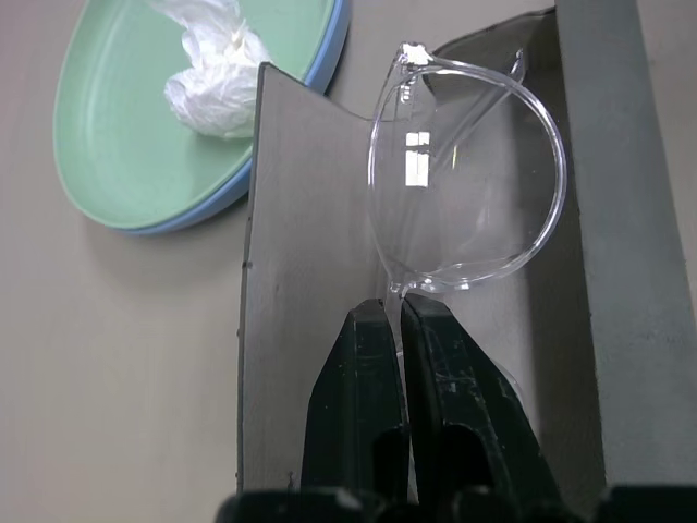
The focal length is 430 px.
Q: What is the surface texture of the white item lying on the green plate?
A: It is crumpled and wrinkled.
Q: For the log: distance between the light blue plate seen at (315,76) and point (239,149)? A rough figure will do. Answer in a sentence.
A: Measured point to point, the light blue plate seen at (315,76) and point (239,149) are 5 centimeters apart.
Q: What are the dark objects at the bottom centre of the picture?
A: Gripper jaws
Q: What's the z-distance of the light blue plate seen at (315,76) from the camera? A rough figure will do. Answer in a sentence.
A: From where the picture was taken, the light blue plate seen at (315,76) is about 17 centimeters away.
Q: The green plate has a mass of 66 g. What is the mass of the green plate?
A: 66 g
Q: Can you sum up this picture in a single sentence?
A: A dark gripper holds a clear, round-rimmed transparent object over a grey metal tray, next to stacked green and blue plates with a crumpled white wad on top.
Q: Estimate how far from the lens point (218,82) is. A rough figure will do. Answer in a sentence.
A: The range from the camera to point (218,82) is 17 centimeters.
